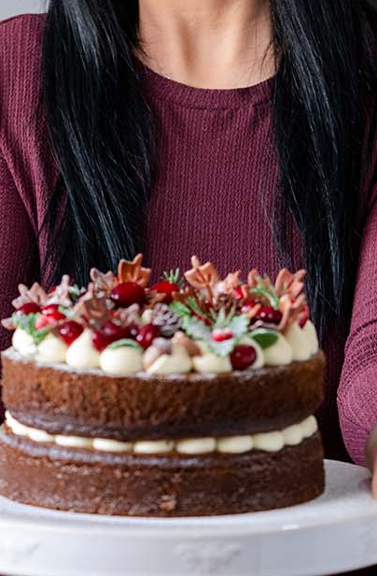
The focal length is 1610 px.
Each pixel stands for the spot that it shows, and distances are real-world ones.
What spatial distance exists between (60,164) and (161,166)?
10 centimetres

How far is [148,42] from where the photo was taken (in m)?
1.53

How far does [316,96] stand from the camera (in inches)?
56.6

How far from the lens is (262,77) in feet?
4.90

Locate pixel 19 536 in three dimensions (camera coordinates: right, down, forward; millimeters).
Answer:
(-92, 134, 881)

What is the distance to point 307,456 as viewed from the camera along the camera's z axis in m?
1.00

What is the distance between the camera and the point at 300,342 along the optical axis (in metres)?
1.02

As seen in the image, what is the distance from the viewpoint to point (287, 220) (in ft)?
4.72

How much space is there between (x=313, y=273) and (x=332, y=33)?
0.74ft

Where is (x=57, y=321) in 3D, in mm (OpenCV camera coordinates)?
(-81, 21, 997)

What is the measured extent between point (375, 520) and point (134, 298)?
0.21m

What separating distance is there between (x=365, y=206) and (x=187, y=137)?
181 millimetres

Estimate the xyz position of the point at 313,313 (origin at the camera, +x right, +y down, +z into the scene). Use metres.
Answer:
(0.11, 0.02, 1.41)

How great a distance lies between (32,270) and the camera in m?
1.45

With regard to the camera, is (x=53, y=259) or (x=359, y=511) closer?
(x=359, y=511)

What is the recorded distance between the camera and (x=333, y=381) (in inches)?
56.3

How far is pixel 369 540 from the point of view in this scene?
0.92m

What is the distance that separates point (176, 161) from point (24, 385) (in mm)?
518

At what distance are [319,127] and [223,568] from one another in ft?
2.10

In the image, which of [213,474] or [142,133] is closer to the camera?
[213,474]

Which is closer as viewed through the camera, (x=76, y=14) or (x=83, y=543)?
(x=83, y=543)
